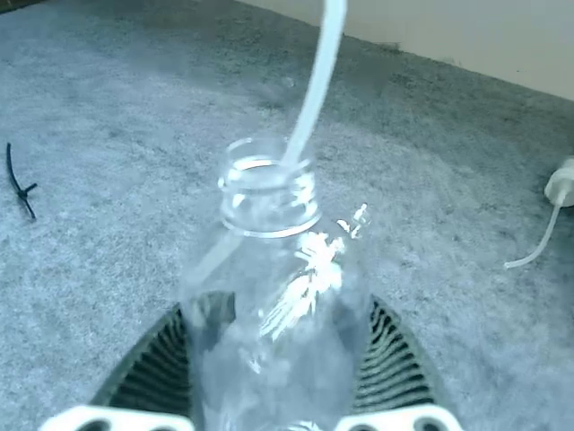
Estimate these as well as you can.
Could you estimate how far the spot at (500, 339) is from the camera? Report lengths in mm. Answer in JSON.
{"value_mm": 214}
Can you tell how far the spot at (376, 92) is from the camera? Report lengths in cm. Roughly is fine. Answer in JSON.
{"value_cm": 40}
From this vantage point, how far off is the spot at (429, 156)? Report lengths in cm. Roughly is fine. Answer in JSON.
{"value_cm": 32}
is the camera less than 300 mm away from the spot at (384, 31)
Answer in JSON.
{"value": false}
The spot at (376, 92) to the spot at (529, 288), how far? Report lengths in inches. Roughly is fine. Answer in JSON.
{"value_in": 9}
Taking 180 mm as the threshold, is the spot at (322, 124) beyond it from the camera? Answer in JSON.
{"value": true}
